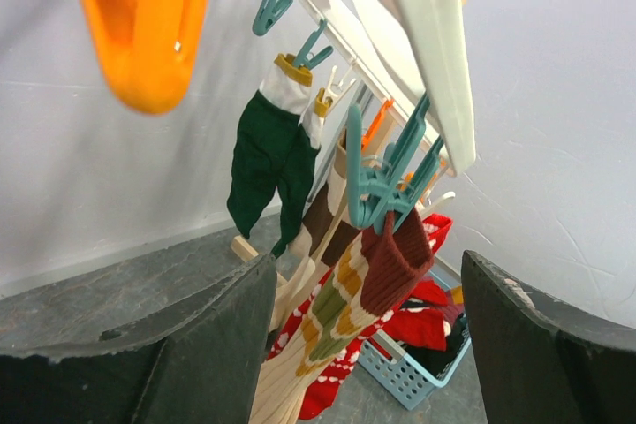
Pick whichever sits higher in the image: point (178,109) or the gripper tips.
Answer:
point (178,109)
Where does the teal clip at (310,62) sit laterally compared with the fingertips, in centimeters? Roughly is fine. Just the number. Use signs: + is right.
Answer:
-7
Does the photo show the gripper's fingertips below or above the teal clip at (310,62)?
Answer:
below
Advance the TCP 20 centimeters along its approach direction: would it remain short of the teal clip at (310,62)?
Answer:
yes
